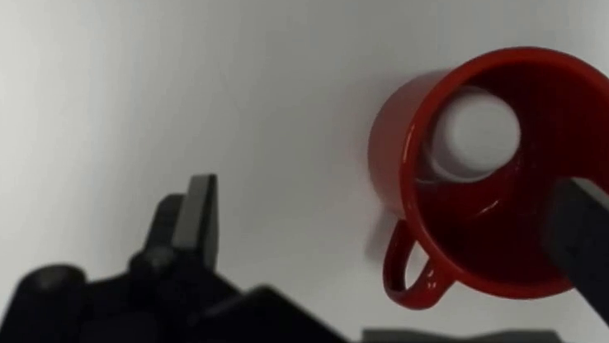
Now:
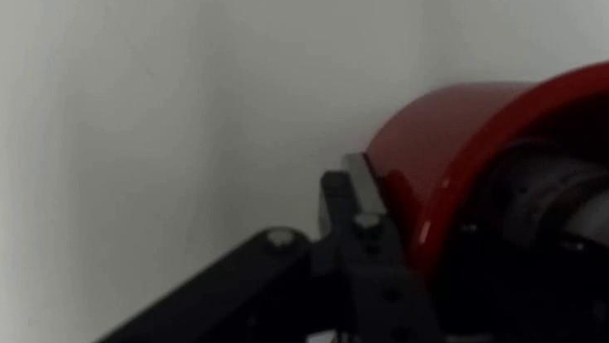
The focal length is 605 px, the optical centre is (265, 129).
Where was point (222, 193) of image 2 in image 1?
[278, 201]
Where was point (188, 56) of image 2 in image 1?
[271, 107]
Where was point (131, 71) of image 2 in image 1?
[231, 111]
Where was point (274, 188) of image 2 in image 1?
[313, 203]
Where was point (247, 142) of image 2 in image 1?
[301, 171]
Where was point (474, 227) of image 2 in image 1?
on the gripper
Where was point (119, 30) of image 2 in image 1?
[227, 82]
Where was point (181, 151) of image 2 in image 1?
[256, 169]
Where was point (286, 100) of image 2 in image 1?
[331, 147]
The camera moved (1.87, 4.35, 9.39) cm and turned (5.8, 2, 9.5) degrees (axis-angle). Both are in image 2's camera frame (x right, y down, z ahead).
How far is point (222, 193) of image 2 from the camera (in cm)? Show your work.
In image 1: (278, 201)
Lens distortion: small
Corrected for the turn = (278, 201) rotated by (-5.8, -2, -9.5) degrees = (274, 262)
Parallax in y = 262 - 193 = 69 px
Pixels from centre = 262 - 129 = 133 px
Depth = (focal length · move down - pixels from centre · move ahead) / parallax = (605 · 4.35 - 133 · 9.39) / 69 = (2631.75 - 1248.87) / 69 = 1382.88 / 69 = 20.0 cm
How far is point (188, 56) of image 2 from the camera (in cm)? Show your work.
In image 1: (271, 107)
Lens distortion: small
Corrected for the turn = (271, 107) rotated by (-5.8, -2, -9.5) degrees = (251, 169)
Parallax in y = 169 - 56 = 113 px
Pixels from centre = 169 - 129 = 40 px
Depth = (focal length · move down - pixels from centre · move ahead) / parallax = (605 · 4.35 - 40 · 9.39) / 113 = (2631.75 - 375.6) / 113 = 2256.15 / 113 = 20.0 cm
